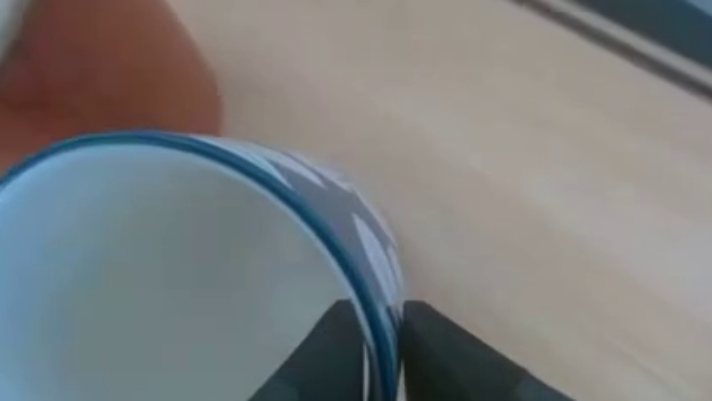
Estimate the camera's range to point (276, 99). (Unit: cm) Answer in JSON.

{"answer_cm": 22.0}

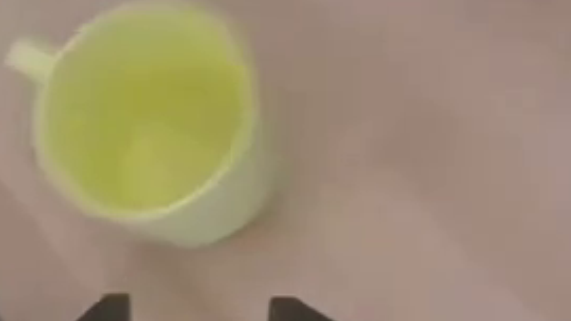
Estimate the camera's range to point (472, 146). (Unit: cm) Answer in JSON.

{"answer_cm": 32.8}

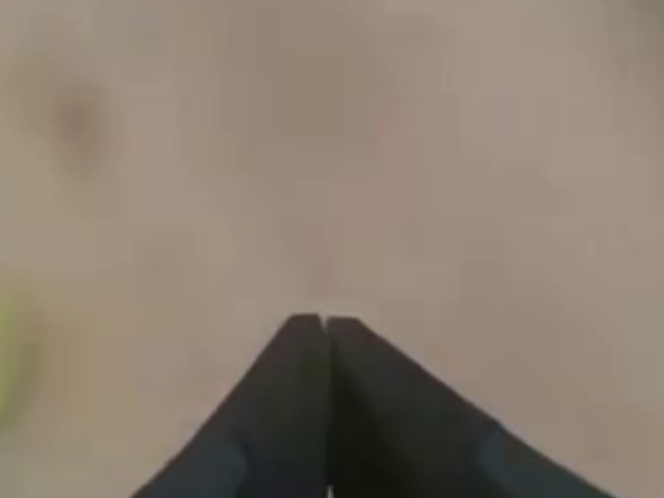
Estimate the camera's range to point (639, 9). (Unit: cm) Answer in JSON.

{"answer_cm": 36.0}

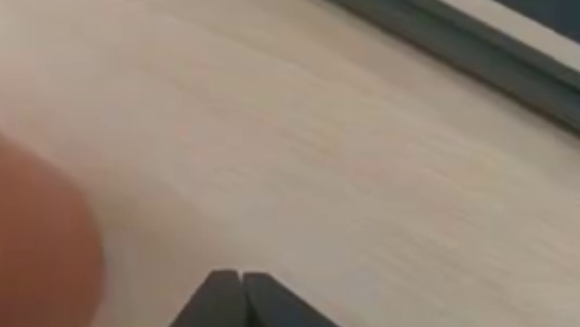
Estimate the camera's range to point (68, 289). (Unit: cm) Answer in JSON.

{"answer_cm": 18.0}

